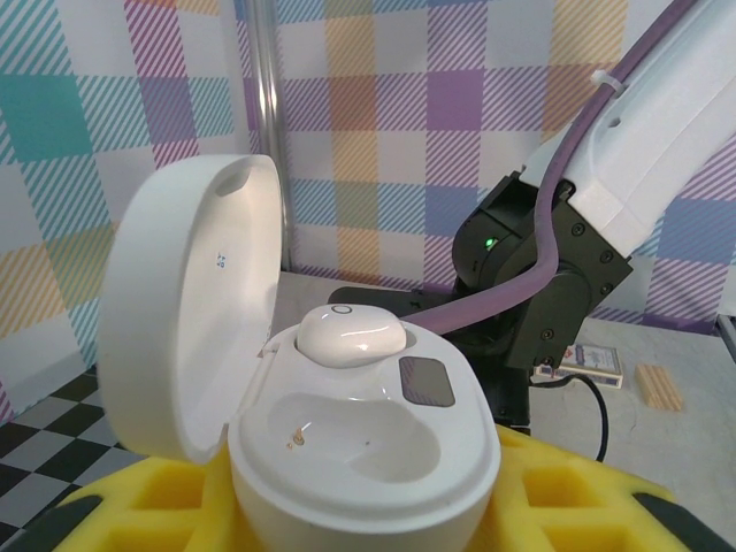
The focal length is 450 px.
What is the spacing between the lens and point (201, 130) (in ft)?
2.328

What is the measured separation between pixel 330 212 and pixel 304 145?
0.132 meters

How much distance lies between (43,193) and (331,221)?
1.553 ft

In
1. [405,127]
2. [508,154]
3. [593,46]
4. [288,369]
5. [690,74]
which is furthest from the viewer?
[405,127]

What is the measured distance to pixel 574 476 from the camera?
0.066 meters

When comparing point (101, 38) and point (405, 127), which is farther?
point (405, 127)

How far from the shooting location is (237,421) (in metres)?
0.064

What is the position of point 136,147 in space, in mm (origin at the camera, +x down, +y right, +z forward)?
(-176, -305, 608)

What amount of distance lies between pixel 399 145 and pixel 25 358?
0.601 metres

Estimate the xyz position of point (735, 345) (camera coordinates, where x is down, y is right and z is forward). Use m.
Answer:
(0.086, 0.472, 0.564)

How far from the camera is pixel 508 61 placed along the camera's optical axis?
647mm

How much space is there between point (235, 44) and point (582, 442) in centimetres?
76.0

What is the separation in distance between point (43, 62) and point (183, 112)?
20.0 cm

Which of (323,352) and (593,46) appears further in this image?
(593,46)

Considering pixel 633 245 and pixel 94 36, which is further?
pixel 94 36

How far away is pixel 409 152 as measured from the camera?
0.758 metres

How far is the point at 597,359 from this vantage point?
0.511 meters

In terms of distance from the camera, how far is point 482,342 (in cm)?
23.2

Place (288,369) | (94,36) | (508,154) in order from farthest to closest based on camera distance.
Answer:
(508,154) > (94,36) > (288,369)

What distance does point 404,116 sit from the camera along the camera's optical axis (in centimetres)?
74.0

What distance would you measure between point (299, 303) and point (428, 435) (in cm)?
67.5

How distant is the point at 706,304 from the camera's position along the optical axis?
2.103 feet

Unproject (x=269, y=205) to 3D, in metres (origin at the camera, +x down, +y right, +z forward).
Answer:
(-0.014, -0.017, 0.086)
